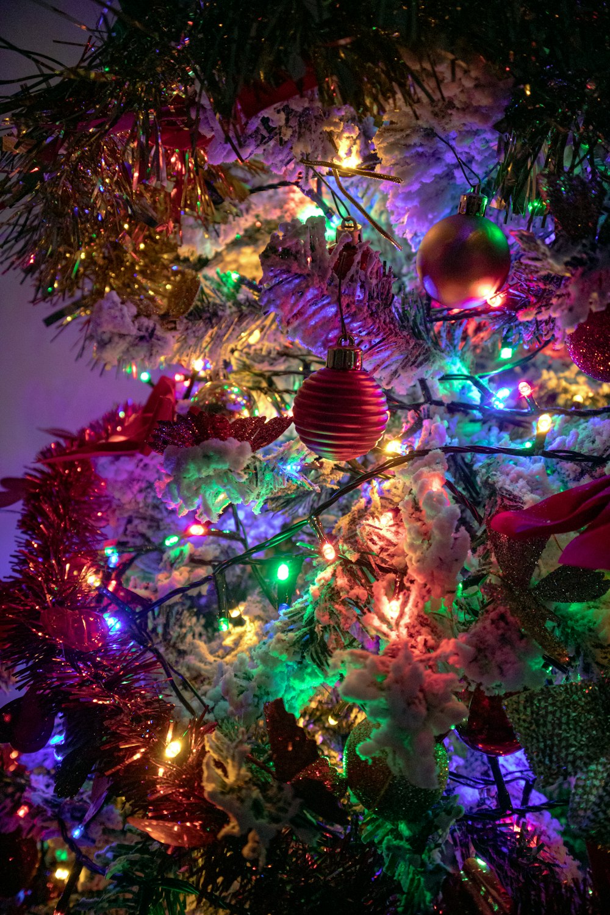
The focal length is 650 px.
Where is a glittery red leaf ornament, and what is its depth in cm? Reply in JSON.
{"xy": [218, 429], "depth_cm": 43.7}
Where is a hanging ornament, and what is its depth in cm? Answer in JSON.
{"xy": [340, 406], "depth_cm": 38.3}
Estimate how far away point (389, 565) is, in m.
0.408
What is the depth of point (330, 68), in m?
0.340
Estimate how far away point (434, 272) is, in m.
0.393
